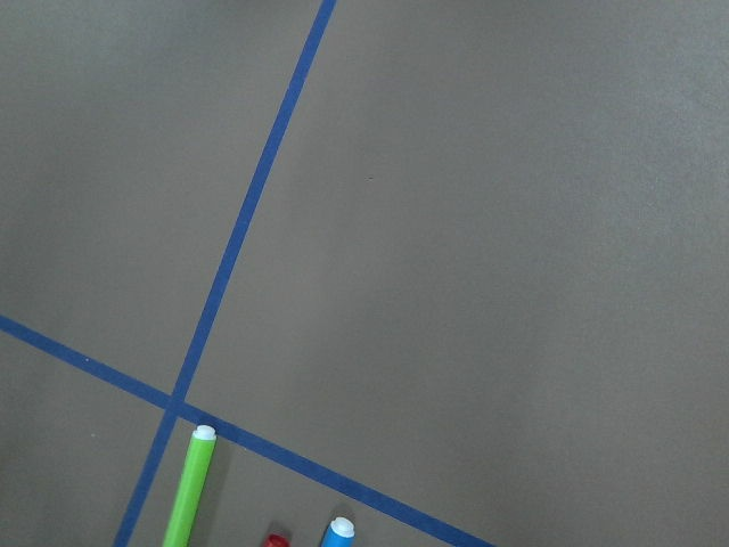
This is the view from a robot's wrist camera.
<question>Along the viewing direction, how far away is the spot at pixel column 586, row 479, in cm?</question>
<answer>29.4 centimeters</answer>
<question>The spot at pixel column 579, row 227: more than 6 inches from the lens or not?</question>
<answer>yes</answer>
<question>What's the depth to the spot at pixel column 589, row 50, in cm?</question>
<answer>32.6 centimeters</answer>
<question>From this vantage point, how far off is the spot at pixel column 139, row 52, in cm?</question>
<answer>39.5 centimeters</answer>
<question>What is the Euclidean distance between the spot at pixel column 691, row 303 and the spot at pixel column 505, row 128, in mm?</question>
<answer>149 millimeters</answer>
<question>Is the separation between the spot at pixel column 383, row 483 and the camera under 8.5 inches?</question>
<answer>no</answer>
